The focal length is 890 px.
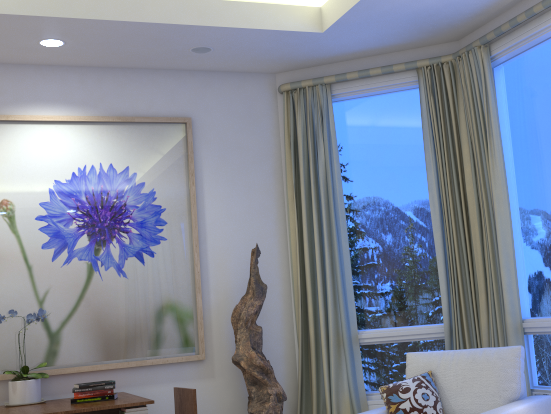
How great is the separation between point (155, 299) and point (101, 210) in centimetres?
60

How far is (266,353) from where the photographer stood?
5462 millimetres

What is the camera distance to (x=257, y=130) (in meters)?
5.65

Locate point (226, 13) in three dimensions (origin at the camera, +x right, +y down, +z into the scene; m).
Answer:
(-0.26, -1.04, 4.79)

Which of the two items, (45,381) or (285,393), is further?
(285,393)

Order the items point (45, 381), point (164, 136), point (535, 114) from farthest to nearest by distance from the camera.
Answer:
point (164, 136) → point (45, 381) → point (535, 114)

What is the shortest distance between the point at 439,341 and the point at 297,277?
0.96 m

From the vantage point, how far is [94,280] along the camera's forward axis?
17.0 ft

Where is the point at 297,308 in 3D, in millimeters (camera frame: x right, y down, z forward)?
(139, 626, 5502)

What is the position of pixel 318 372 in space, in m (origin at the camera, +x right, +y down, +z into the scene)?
(0.26, 1.00, 5.39)

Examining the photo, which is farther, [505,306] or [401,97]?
[401,97]

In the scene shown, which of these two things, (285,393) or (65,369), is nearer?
(65,369)

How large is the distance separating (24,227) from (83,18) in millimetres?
1280

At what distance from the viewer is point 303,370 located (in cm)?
547

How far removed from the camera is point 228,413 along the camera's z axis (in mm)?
5335

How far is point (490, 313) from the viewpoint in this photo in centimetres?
488

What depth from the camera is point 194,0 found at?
4743 mm

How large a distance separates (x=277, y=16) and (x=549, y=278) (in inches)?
80.7

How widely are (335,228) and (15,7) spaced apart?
2179 millimetres

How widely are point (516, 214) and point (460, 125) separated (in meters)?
0.63

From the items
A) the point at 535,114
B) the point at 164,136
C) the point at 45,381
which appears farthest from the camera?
the point at 164,136

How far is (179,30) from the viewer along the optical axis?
15.7 ft

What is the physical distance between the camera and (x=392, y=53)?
542 centimetres
